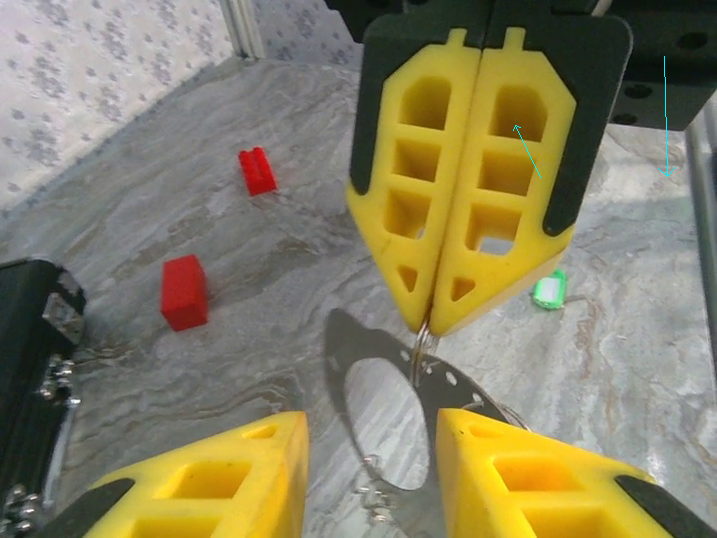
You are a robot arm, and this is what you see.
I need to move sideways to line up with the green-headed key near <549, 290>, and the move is 14.9 centimeters right.
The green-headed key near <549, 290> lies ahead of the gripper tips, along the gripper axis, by 25.2 centimeters.
